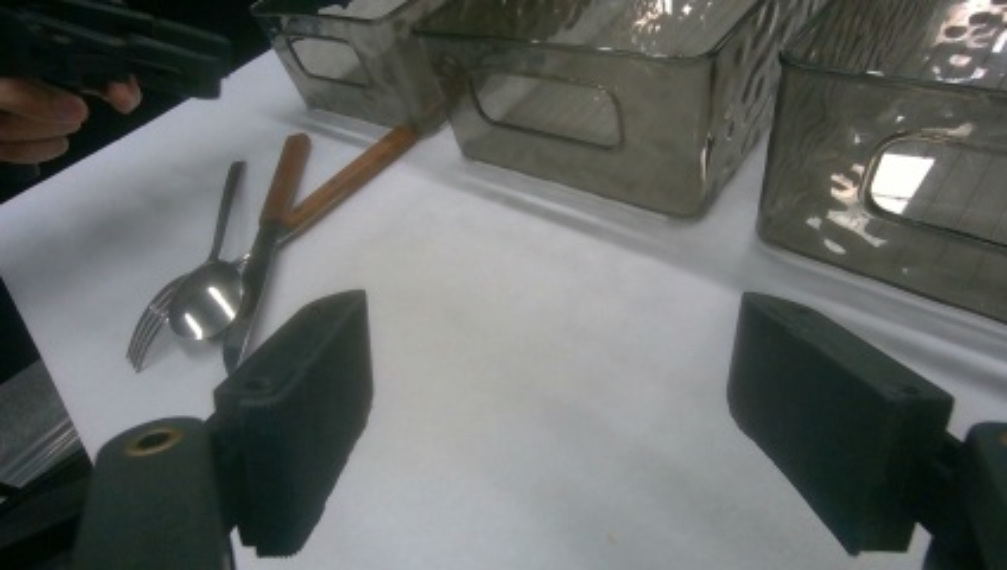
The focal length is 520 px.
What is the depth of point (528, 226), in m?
0.25
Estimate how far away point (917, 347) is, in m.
0.17
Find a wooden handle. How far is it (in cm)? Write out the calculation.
Pixel: (400, 138)
Edges: (289, 227), (412, 130)
Span in pixels = √((412 - 289)² + (227 - 130)²) = 157 px
True span ≈ 9.8 cm
Distance from the camera = focal length × true span / span in pixels = 520 × 9.8 / 157 = 32.5 cm
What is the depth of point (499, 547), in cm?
16.1
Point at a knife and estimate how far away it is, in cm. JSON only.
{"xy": [283, 219], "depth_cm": 29.5}
